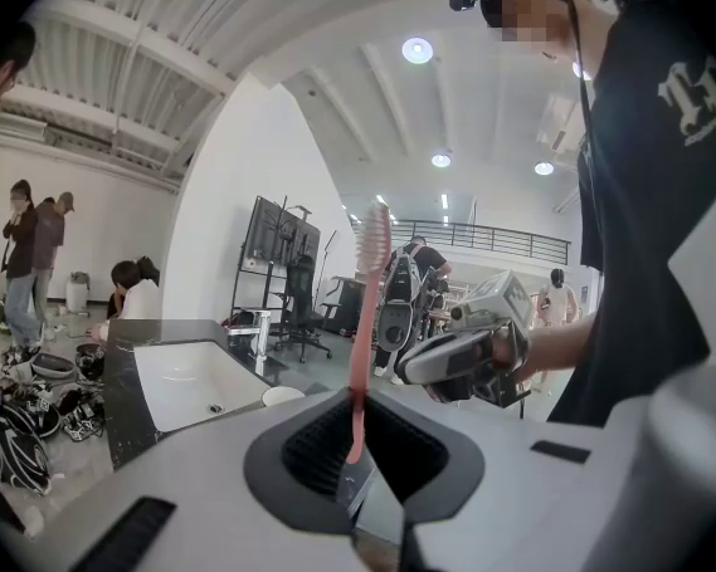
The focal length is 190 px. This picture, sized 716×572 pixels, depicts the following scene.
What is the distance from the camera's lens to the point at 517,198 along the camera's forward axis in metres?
4.97

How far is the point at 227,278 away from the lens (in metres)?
2.02

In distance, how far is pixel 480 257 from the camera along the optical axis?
16.810 ft

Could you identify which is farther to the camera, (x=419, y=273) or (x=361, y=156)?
(x=361, y=156)

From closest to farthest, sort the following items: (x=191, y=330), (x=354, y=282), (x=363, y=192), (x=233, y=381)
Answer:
(x=233, y=381) → (x=191, y=330) → (x=354, y=282) → (x=363, y=192)

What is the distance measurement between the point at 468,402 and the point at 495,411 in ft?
0.85

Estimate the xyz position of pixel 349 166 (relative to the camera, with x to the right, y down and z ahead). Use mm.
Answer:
(-331, -4673, 6775)

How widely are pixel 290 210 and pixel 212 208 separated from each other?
1610 mm

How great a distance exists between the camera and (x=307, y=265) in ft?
6.31

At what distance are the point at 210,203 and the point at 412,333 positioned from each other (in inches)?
76.50

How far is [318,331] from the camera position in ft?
10.71

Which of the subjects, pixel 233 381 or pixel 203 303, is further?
pixel 203 303

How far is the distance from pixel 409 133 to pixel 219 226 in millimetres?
6363

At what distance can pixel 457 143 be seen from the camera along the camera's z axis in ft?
16.15

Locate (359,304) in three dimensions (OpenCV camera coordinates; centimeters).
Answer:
(2.3, 33.6, 336.0)

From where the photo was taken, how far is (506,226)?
201.89 inches

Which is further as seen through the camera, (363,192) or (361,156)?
(363,192)

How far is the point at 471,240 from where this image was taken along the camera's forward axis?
567.2 centimetres

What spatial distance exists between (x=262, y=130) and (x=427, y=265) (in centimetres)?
262.5

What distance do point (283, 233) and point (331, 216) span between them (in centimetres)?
164.0

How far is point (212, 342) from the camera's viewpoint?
59.9cm

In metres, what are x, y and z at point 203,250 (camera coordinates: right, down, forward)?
(-1.023, -0.244, 1.048)

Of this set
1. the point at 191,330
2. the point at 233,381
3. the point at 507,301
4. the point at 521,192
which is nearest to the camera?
the point at 507,301
